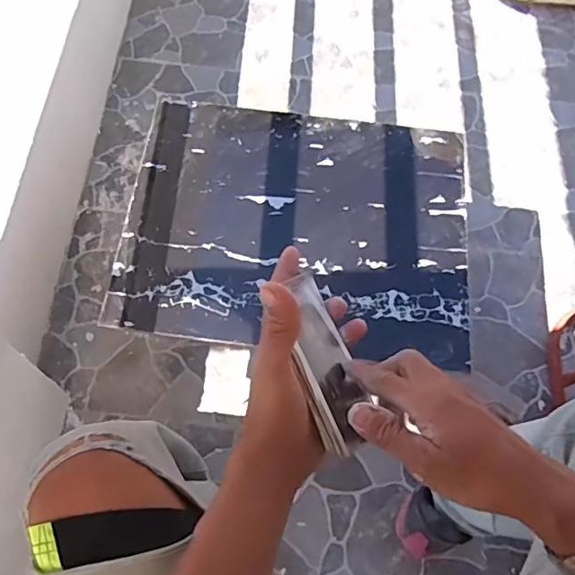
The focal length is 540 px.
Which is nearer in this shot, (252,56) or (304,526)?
(304,526)

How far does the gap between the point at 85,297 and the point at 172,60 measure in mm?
582

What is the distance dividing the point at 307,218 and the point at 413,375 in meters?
0.478

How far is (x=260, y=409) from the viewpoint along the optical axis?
35.8cm

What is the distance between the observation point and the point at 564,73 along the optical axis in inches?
48.48

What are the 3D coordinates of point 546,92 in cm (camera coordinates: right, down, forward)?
(55.6, -41.7, 121.4)

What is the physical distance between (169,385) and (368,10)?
98.2 centimetres

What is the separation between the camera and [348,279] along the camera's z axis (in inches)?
32.04

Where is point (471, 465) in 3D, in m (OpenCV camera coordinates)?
(0.118, 0.115, 0.351)

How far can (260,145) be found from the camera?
90.7 cm

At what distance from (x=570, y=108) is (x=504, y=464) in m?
1.079

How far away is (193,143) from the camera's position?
0.900 m

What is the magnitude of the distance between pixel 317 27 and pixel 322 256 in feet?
2.323

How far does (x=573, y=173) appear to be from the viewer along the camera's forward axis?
3.729 feet

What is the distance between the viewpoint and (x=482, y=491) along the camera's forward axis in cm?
34.5

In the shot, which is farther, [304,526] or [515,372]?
[515,372]

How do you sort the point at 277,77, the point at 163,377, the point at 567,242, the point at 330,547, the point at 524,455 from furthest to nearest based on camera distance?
1. the point at 277,77
2. the point at 567,242
3. the point at 163,377
4. the point at 330,547
5. the point at 524,455

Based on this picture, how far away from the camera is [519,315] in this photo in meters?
1.001

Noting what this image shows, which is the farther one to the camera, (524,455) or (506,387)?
(506,387)

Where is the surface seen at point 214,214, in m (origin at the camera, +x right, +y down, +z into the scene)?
(-0.115, -0.114, 0.851)

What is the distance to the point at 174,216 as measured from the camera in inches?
33.14

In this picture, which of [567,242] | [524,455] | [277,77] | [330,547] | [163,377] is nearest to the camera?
[524,455]

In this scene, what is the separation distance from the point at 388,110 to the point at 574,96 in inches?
15.65
